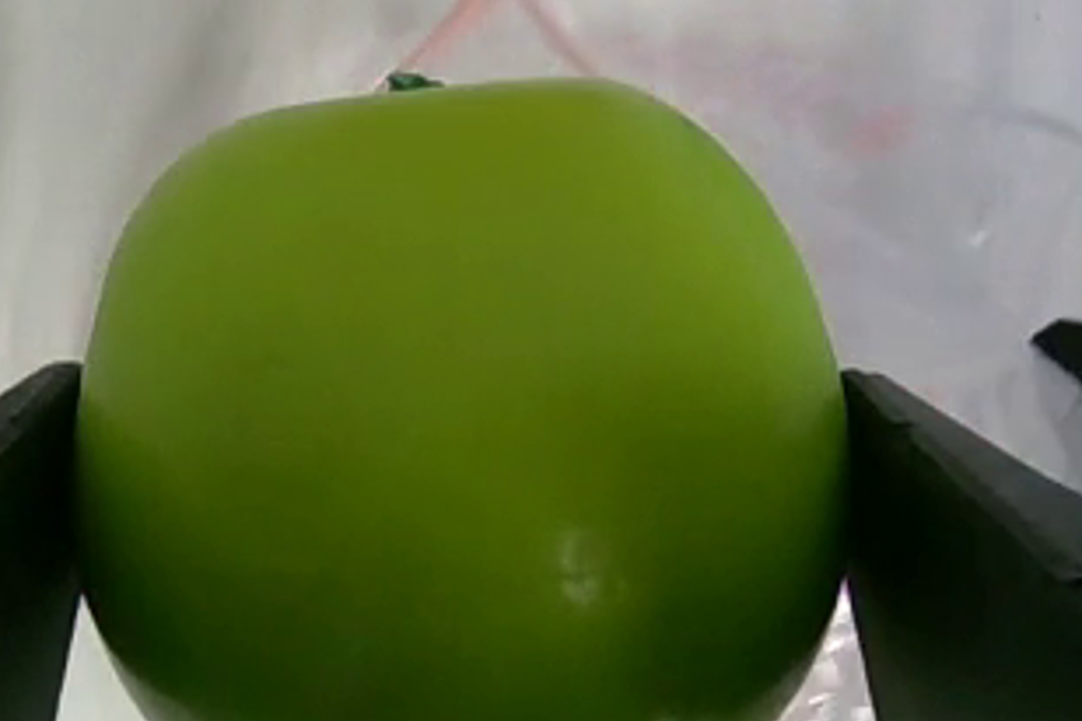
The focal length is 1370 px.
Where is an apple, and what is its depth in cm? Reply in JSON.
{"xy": [460, 446], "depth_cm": 10.6}
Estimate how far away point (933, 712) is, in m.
0.116
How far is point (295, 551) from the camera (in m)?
0.106
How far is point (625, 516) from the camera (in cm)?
10.7
